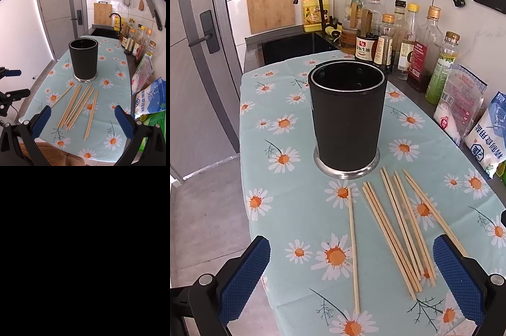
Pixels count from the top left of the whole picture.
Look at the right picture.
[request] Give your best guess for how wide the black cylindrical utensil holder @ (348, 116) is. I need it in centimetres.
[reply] I'd estimate 9.9cm.
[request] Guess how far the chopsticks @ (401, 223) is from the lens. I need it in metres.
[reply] Approximately 0.298m.
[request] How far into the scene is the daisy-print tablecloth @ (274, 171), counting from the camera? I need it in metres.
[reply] It's about 0.347m away.
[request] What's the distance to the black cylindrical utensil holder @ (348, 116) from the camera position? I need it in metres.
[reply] The black cylindrical utensil holder @ (348, 116) sits about 0.245m away.
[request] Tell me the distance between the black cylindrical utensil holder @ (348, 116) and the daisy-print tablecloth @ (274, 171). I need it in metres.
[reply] I'd say 0.182m.
